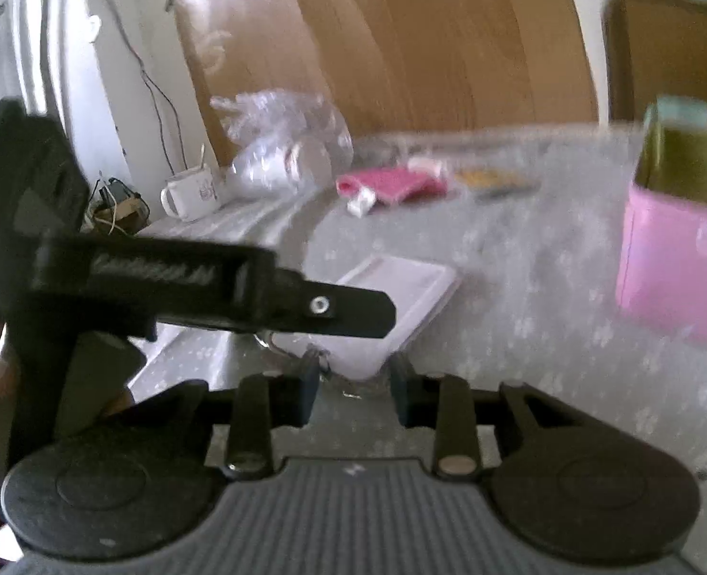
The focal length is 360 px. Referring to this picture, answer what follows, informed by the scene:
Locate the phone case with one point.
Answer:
[402, 307]

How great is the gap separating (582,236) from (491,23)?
32.8 cm

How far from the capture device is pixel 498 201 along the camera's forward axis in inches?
12.41

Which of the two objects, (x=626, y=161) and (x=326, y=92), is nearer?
(x=626, y=161)

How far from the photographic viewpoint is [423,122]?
47.9cm

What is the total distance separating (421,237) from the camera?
28.4 cm

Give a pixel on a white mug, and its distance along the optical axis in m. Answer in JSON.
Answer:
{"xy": [191, 198], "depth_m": 0.531}

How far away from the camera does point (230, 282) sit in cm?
7.8

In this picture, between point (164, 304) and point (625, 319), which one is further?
point (625, 319)

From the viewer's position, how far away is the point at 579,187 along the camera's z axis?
309 mm

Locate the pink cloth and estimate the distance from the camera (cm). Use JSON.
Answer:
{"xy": [389, 186], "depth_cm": 36.2}

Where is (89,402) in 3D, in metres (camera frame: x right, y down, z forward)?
(-0.097, 0.043, 0.099)

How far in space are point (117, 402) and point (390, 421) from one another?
0.114m

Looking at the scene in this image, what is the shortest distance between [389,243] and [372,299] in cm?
18.6

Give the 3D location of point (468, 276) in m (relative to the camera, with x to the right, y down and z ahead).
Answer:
(0.074, -0.007, 0.219)

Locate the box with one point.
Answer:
(680,265)

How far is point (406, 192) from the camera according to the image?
351 millimetres

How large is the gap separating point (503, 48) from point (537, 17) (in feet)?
0.229

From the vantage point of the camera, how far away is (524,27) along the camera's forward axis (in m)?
0.325

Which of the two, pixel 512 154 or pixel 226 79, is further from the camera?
pixel 226 79

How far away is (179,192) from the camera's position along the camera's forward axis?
0.521 m
